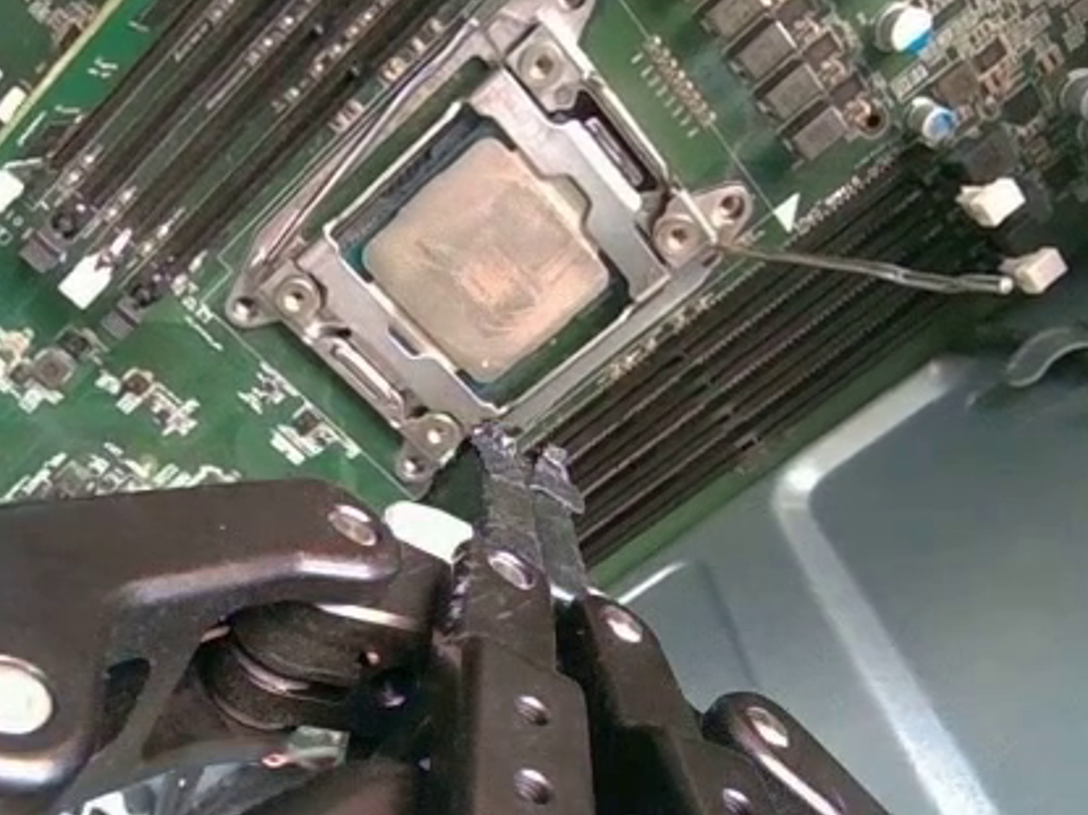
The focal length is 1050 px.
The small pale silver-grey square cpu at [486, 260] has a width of 4.2 centimeters.
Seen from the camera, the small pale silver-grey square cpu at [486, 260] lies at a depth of 22.2 centimeters.
